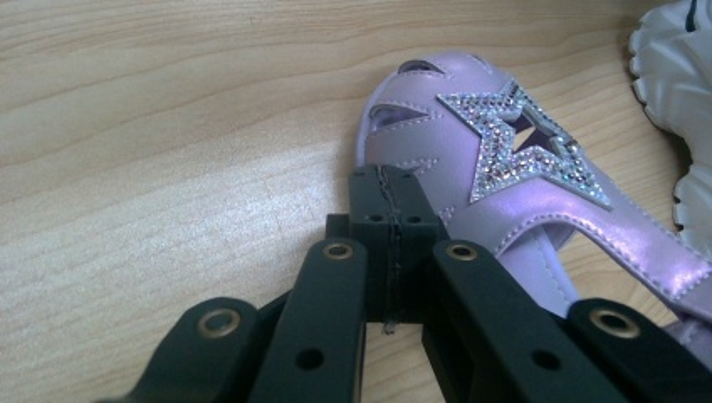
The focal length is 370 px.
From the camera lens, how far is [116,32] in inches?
4.78

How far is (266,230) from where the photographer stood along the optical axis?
0.12m

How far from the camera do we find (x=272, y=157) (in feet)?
0.41

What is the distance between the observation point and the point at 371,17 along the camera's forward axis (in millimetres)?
163

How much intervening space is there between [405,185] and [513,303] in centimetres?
4.3

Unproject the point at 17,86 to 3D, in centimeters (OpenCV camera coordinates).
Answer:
(-9.9, -3.4, 10.6)

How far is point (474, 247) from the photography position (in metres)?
0.08

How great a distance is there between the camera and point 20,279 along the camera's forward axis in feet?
0.30

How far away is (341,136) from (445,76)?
0.141 feet

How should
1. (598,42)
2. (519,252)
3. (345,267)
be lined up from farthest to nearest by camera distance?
1. (598,42)
2. (519,252)
3. (345,267)

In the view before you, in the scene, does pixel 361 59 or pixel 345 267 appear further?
pixel 361 59

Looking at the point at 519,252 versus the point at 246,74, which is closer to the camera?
the point at 519,252

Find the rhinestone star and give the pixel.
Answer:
(521, 141)

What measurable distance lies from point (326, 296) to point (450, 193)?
0.05m

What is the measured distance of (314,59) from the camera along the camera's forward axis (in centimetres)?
14.5

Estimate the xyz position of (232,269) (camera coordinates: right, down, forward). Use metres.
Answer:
(-0.037, 0.020, 0.109)

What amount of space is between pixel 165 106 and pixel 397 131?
0.08 meters

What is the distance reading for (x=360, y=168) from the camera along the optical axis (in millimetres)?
106
